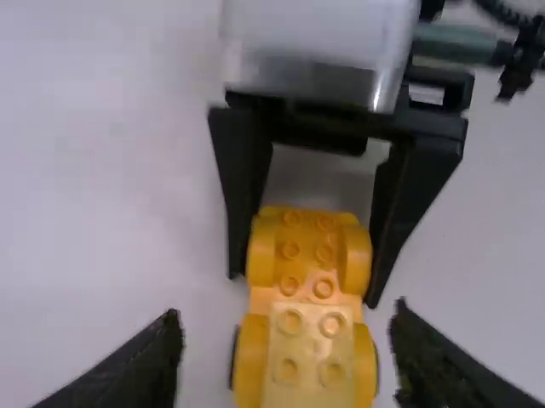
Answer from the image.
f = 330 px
Question: How much distance separates the camera from the spot at (x=35, y=34)? [inches]
Answer: 9.2

Question: Could you estimate how far the spot at (x=84, y=324) is from the camera? [inches]
Answer: 6.1

Question: Distance of the spot at (x=191, y=290) from the lens? [inches]
Answer: 6.5

Question: Estimate the distance that separates the spot at (x=128, y=231) and the spot at (x=35, y=34). [inches]
Answer: 6.8

Question: How far off is the spot at (x=84, y=324) from the spot at (x=165, y=291)? [inches]
Answer: 1.5

Question: Work out how far the spot at (x=512, y=297) is from the camera's viewpoint. [inches]
Answer: 6.9

Question: The spot at (x=128, y=231) — depth? [inches]
Answer: 6.9

